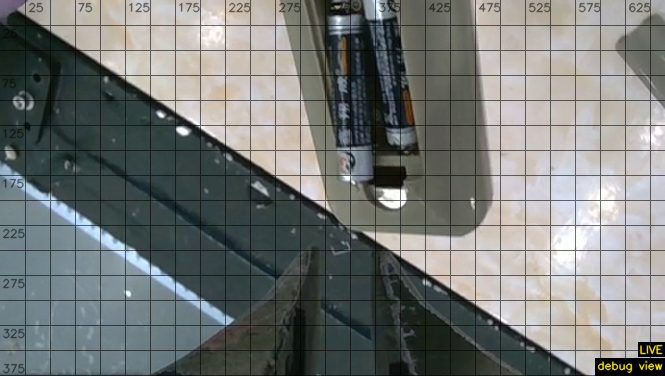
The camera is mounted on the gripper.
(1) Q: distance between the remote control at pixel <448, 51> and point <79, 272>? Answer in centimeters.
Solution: 41.8 cm
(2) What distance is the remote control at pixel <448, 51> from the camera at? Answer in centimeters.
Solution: 14.0 cm
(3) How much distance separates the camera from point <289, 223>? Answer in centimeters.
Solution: 39.1 cm
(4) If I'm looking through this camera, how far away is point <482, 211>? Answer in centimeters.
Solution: 16.1 cm
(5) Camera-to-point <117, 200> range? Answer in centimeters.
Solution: 43.2 cm
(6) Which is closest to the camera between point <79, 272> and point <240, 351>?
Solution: point <240, 351>
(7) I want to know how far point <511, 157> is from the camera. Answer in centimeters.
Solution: 32.3 cm
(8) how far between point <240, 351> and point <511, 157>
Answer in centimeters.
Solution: 26.5 cm
